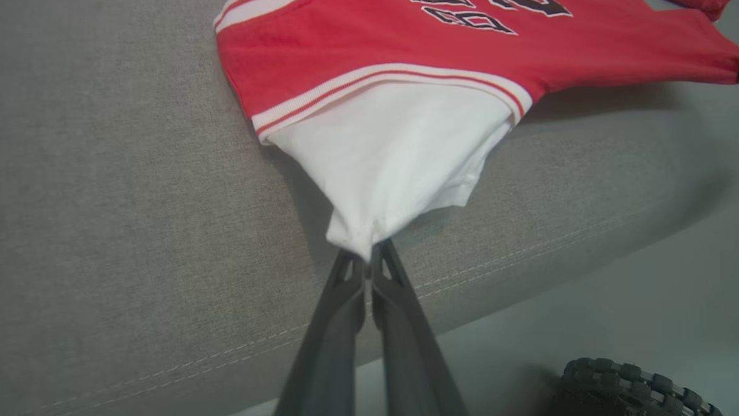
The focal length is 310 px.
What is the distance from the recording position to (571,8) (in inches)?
10.51

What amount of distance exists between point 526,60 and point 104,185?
0.838 ft

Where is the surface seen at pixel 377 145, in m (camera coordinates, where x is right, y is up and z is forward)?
(0.004, 0.027, 0.133)

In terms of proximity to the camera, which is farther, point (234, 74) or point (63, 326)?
point (234, 74)

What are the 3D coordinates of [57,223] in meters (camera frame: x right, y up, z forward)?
(-0.152, -0.008, 0.144)

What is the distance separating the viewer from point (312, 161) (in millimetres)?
133

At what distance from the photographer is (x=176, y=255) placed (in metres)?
0.154

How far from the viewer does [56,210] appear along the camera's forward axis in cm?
14.6

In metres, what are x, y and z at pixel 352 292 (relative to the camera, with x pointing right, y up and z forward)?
(-0.004, -0.021, 0.077)

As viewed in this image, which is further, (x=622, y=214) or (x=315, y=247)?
(x=622, y=214)

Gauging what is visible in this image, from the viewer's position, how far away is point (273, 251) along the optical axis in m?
0.166

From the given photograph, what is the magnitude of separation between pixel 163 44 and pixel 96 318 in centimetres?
16.0

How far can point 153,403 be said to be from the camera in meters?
0.141

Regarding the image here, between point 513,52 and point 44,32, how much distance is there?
0.959 ft

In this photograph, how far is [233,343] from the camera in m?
0.153

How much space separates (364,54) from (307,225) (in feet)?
0.337

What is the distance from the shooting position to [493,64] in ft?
0.619

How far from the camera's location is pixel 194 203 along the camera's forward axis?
16.2cm

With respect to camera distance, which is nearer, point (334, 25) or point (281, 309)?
point (281, 309)

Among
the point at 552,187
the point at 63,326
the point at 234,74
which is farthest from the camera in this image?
the point at 552,187

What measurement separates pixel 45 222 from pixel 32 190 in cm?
1.8

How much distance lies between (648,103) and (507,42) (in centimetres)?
18.5

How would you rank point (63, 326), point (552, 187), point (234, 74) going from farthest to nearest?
point (552, 187), point (234, 74), point (63, 326)
